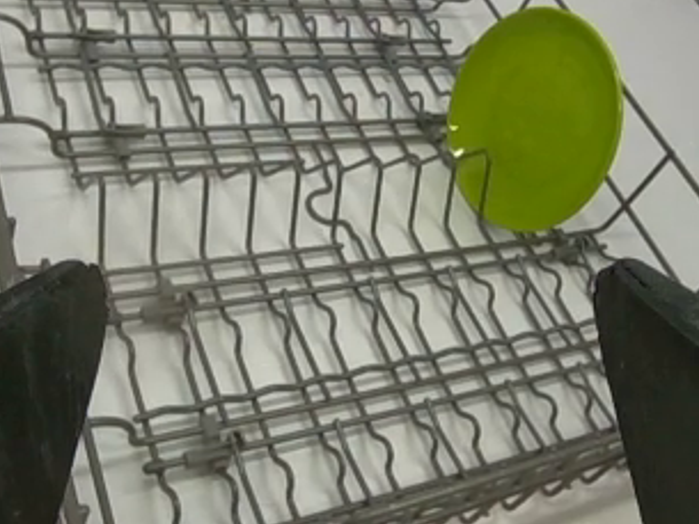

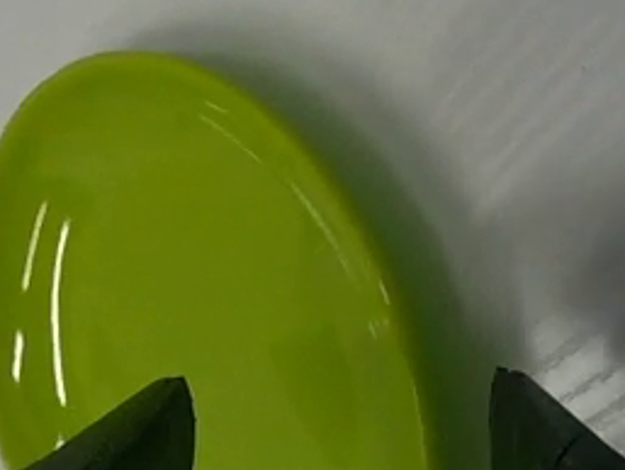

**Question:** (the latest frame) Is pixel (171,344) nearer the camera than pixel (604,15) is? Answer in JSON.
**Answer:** {"estimate": false}

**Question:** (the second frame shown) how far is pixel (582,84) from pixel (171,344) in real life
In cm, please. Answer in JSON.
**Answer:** {"estimate_cm": 12.2}

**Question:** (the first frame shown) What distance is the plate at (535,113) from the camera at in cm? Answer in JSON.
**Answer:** {"estimate_cm": 58.2}

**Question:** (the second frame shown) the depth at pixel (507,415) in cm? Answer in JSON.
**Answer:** {"estimate_cm": 14.2}

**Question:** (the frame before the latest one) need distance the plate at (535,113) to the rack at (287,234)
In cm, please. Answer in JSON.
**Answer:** {"estimate_cm": 18.2}

